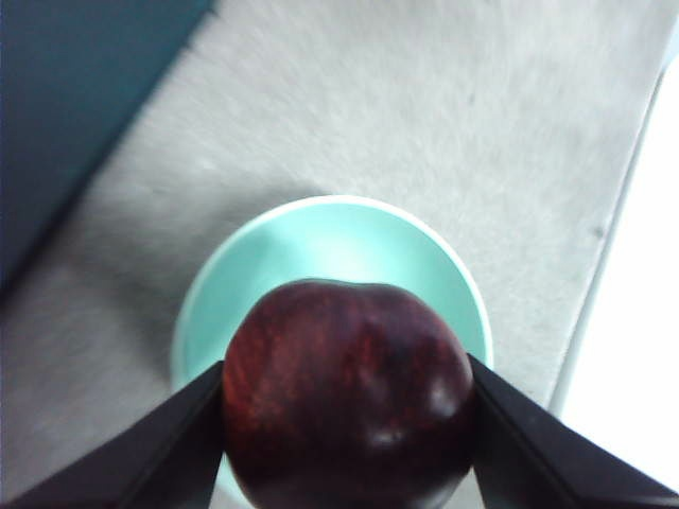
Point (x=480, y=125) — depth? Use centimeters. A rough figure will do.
28
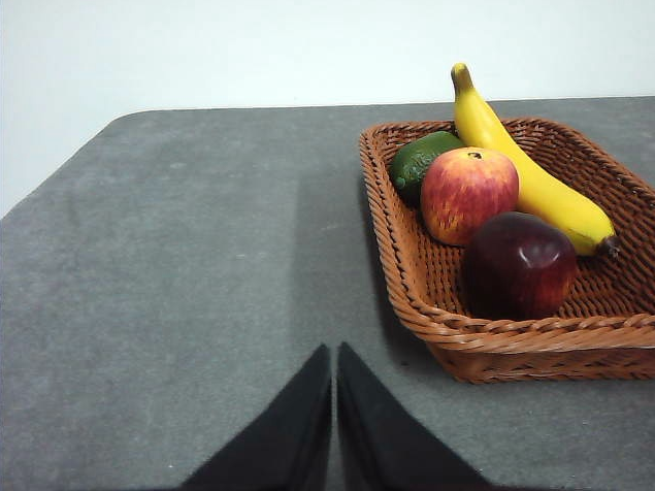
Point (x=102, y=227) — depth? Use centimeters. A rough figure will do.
41
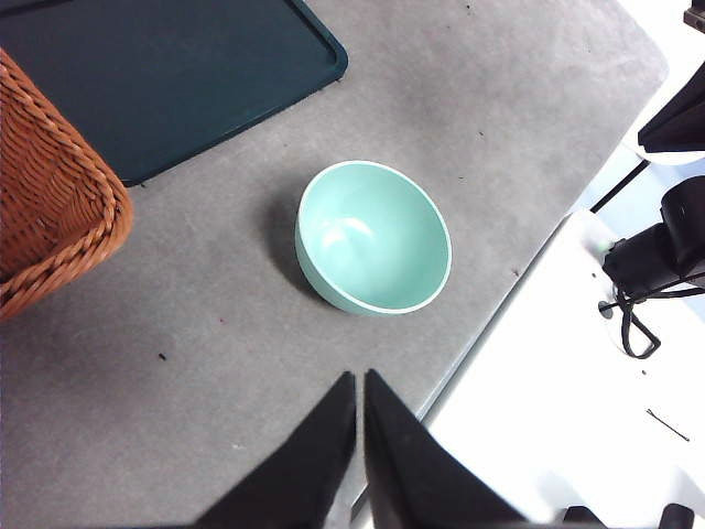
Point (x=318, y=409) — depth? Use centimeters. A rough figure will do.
10
